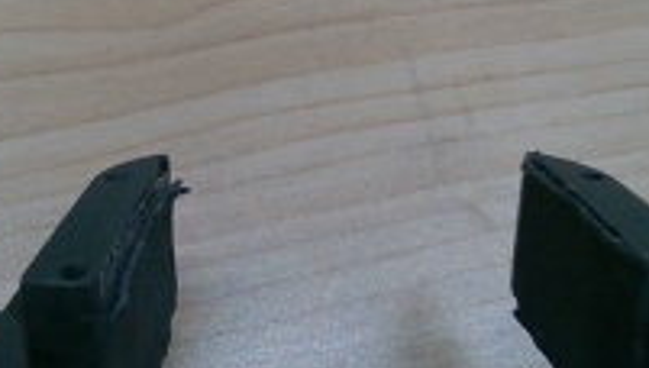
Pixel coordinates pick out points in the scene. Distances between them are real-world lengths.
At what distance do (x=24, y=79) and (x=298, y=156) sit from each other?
0.193ft

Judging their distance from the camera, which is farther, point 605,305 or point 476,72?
point 476,72

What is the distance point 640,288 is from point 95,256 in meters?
0.055

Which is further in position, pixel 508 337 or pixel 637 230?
pixel 508 337

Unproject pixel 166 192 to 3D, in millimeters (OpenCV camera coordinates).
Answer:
(-22, 1, 93)

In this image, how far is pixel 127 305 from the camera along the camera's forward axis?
7.4 cm

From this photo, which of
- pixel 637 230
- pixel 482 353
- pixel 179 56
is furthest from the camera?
pixel 179 56

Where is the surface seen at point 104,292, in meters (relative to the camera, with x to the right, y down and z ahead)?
(-0.022, 0.011, 0.069)

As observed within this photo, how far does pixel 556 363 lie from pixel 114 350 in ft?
0.178

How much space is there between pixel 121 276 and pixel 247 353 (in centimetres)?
5.0

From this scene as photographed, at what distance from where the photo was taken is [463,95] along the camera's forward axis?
149 millimetres

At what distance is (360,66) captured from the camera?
15.0 cm

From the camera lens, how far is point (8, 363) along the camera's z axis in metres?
0.061

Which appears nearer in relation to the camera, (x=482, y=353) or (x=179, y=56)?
(x=482, y=353)

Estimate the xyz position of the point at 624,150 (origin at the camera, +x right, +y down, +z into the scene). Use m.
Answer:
(0.061, -0.007, 0.147)

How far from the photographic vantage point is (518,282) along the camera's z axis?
0.345 ft

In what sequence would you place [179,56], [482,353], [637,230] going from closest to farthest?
1. [637,230]
2. [482,353]
3. [179,56]

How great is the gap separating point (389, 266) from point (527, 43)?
63 mm

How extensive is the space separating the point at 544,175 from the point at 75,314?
0.194 feet

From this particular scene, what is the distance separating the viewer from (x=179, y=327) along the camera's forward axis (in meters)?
0.120

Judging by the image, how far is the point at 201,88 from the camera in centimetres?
14.3

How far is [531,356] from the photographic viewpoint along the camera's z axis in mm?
125

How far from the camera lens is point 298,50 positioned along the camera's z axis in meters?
0.150
